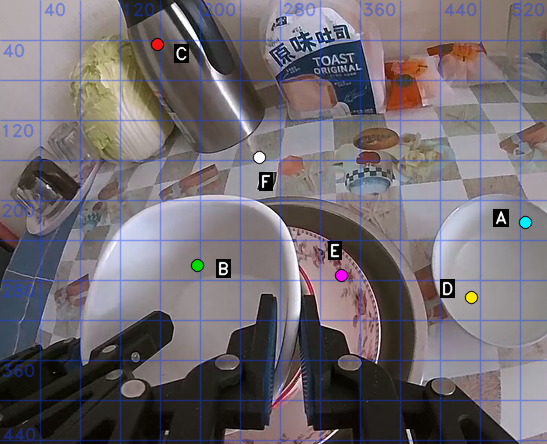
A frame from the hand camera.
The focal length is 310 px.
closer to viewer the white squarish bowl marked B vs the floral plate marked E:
The white squarish bowl
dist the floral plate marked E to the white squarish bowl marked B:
9.9cm
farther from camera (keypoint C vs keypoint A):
Keypoint C
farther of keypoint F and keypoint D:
Keypoint F
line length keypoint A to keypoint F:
30.4cm
